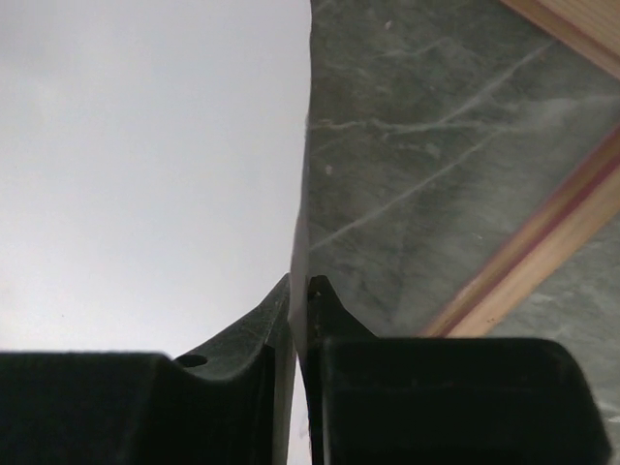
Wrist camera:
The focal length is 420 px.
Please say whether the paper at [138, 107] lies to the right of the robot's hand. No
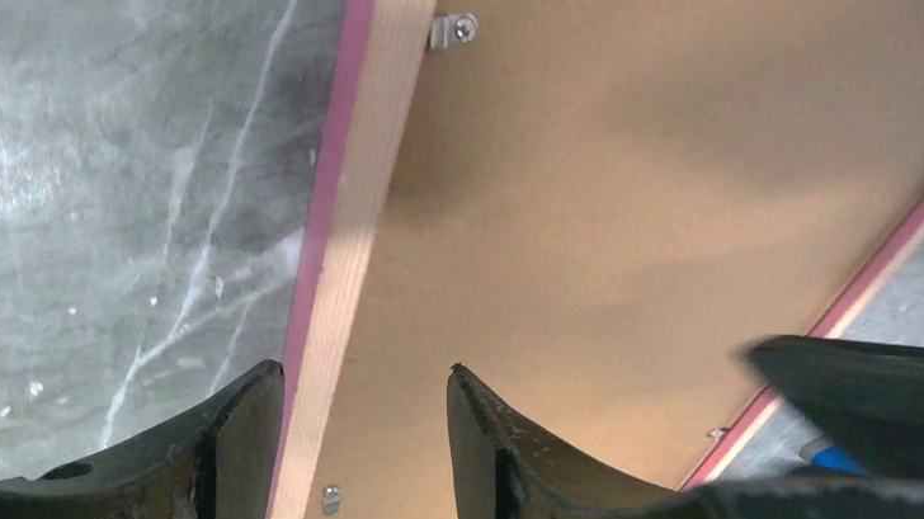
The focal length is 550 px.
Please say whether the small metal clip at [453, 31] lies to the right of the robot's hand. Yes
